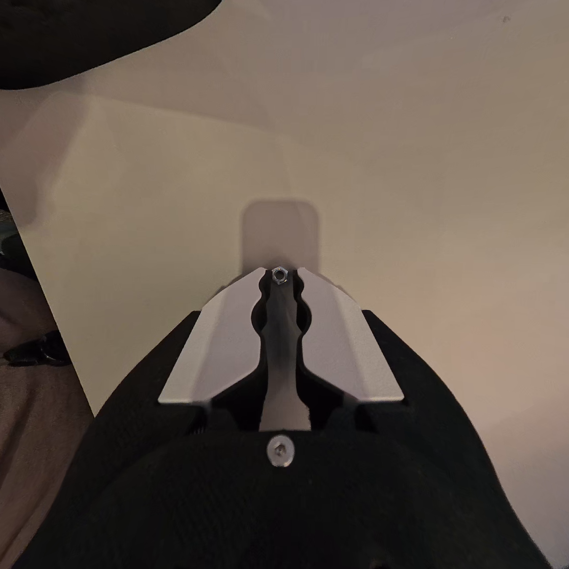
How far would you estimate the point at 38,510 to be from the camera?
0.171 meters

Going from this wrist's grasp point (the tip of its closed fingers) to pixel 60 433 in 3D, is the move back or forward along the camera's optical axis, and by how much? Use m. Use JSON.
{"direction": "forward", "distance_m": 0.041}

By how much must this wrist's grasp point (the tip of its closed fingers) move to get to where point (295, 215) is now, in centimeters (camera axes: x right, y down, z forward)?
(0.8, -3.6, 0.4)

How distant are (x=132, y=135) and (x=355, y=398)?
0.188 meters

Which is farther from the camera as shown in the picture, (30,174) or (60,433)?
(60,433)

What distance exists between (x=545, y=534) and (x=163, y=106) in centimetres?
35.4

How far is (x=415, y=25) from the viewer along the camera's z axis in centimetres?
15.3

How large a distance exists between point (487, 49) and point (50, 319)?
38.8 centimetres

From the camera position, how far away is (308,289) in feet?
0.356

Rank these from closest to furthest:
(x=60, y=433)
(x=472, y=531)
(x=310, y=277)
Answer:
1. (x=472, y=531)
2. (x=310, y=277)
3. (x=60, y=433)

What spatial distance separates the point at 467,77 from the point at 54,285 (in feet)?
0.950

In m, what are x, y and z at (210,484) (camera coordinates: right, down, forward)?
(-0.014, 0.038, 0.045)

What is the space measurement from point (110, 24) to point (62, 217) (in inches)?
4.52

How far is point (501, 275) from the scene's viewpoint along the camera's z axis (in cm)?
15.0

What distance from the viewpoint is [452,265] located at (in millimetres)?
150

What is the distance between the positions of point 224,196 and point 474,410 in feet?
0.672

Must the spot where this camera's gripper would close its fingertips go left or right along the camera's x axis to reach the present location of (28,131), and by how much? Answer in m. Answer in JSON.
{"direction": "left", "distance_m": 0.157}

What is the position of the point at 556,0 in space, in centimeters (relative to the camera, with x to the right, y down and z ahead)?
(17.6, -18.4, 15.4)

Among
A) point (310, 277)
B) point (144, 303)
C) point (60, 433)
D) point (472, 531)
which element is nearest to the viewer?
point (472, 531)

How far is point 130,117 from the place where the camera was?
149 millimetres

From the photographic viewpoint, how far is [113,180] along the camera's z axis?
14.8cm

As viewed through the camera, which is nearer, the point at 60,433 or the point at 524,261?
the point at 524,261

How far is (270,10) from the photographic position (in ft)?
0.497

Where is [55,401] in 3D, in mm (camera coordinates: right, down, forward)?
(-181, 92, 188)

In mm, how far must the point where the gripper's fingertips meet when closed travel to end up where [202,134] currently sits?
101

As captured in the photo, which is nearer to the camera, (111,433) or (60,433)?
(111,433)

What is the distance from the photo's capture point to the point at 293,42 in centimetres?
15.2
